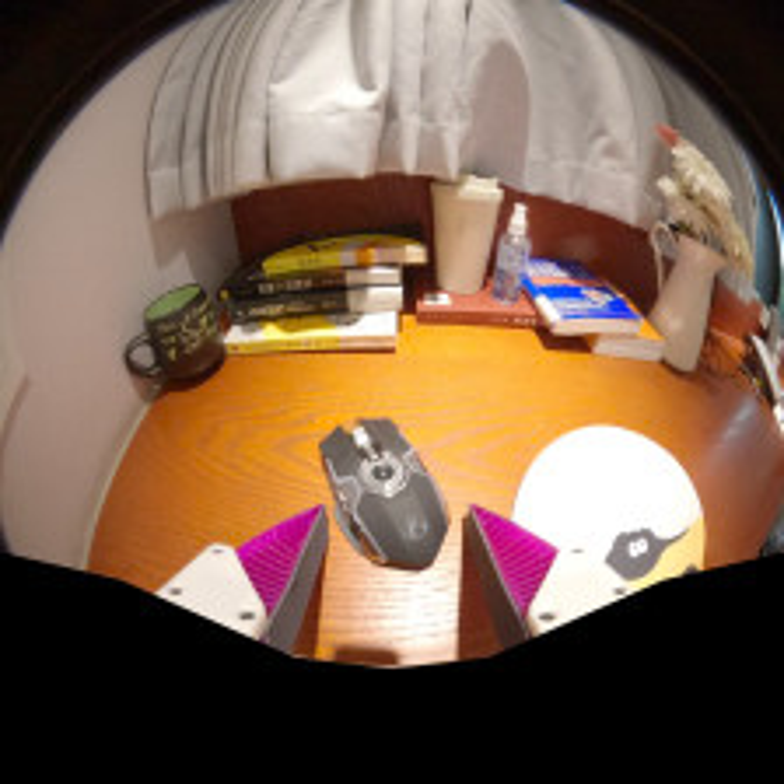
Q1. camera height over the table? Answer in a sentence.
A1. The camera is 20.4 centimetres above the table.

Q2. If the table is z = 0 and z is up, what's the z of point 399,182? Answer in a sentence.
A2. Point 399,182 is 16.9 centimetres above the table.

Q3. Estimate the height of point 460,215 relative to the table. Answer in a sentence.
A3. Relative to the table, the height of point 460,215 is 13.7 centimetres.

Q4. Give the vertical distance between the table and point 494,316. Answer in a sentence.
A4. Measured up from the table, point 494,316 is at 1.6 centimetres.

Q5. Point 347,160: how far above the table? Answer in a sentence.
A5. Measured up from the table, point 347,160 is at 20.8 centimetres.

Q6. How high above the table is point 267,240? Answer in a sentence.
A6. Relative to the table, the height of point 267,240 is 8.6 centimetres.

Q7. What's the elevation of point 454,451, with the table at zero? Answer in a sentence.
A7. Measured up from the table, point 454,451 is at 0.0 centimetres.

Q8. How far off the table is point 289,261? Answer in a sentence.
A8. Relative to the table, the height of point 289,261 is 8.7 centimetres.

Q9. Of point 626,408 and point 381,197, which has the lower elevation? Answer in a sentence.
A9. The one that's lower is point 626,408.

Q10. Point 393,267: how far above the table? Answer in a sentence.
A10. Relative to the table, the height of point 393,267 is 7.8 centimetres.

